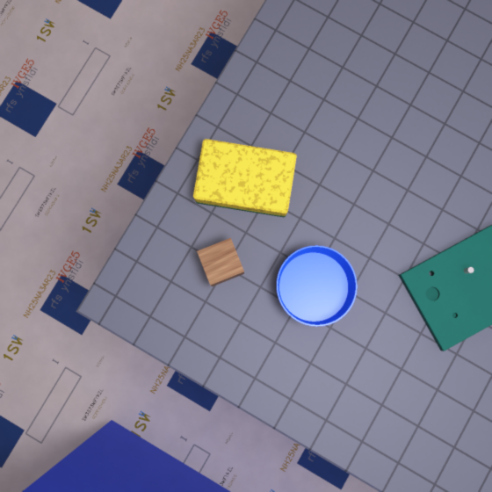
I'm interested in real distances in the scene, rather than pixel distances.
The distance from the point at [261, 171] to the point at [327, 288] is 12 cm.
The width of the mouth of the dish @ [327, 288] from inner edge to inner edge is 7 cm.
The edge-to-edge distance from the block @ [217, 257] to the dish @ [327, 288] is 3 cm.
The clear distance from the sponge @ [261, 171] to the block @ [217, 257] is 3 cm.
